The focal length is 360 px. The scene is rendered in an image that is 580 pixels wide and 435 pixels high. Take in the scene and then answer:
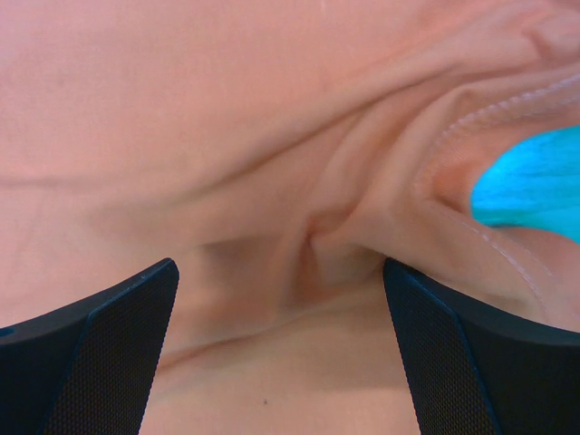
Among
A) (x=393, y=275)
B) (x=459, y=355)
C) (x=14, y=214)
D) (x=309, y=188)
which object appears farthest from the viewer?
(x=14, y=214)

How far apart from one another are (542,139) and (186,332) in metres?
0.180

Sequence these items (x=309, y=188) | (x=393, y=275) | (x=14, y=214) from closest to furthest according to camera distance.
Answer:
(x=393, y=275) < (x=309, y=188) < (x=14, y=214)

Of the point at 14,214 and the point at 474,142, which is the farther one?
the point at 14,214

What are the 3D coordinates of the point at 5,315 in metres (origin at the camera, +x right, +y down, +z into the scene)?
(-0.159, 0.053, 0.195)

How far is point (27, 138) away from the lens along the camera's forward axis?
0.569ft

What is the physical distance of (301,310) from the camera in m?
0.167

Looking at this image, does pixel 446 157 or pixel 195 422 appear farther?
pixel 195 422

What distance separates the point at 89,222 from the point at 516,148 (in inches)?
7.72

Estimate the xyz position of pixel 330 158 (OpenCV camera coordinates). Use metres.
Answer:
(0.016, -0.026, 0.152)

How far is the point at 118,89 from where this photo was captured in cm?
16.2

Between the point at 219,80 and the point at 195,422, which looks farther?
the point at 195,422

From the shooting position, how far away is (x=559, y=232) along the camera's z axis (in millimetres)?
143

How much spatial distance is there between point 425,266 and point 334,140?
6.4 cm

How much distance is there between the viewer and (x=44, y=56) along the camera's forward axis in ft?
0.540

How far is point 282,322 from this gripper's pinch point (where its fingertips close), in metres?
0.036

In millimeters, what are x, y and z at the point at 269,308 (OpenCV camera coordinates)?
(-11, 42, 169)

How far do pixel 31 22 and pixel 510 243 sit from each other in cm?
23.4

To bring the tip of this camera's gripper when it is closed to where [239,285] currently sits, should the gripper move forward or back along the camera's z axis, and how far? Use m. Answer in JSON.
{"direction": "forward", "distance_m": 0.020}

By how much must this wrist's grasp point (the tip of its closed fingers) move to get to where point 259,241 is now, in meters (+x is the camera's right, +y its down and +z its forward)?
(-0.009, -0.009, 0.015)

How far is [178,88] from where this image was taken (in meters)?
0.157

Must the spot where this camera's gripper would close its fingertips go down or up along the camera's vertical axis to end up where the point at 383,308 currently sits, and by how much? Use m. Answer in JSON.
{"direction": "down", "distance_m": 0.021}

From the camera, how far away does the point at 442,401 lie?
3.60 inches

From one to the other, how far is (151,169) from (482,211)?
14.7cm

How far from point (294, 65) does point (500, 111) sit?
0.278 ft

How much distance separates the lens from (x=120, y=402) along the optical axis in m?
0.100

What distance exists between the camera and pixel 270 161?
15.7 centimetres
